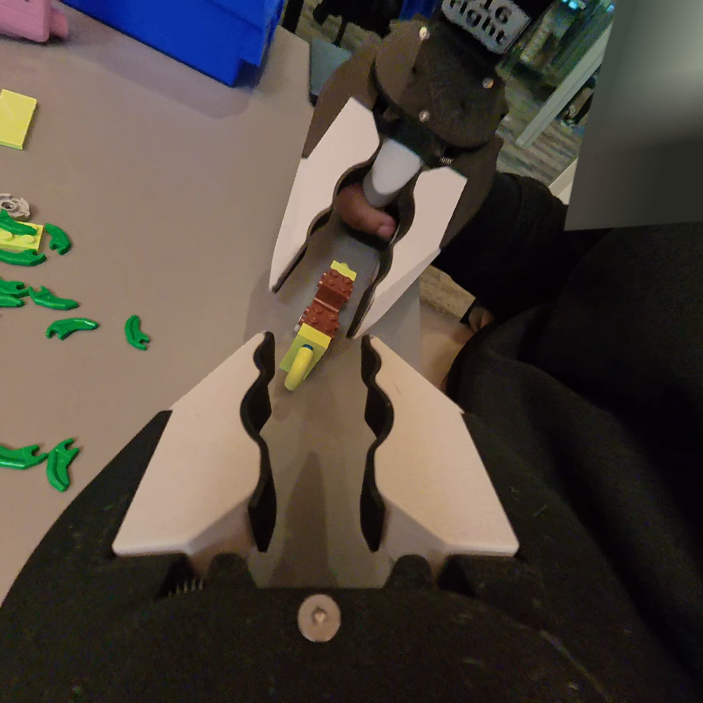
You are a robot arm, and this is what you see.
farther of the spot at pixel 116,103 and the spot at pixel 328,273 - The spot at pixel 116,103.
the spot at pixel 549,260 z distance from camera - 0.33 meters.
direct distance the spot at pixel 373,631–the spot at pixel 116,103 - 0.34 meters.
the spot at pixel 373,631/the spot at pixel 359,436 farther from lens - The spot at pixel 359,436.
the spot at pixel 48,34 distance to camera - 0.26 meters.
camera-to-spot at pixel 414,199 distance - 0.19 meters.
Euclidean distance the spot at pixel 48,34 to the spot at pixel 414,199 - 0.30 meters.
